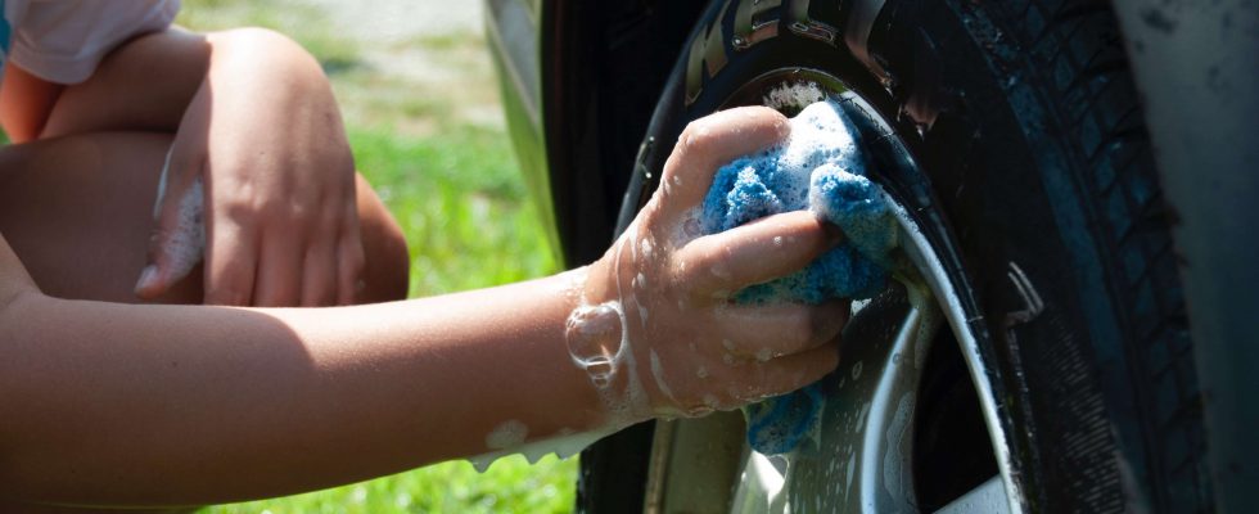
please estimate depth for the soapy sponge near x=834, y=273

approx. 724 mm

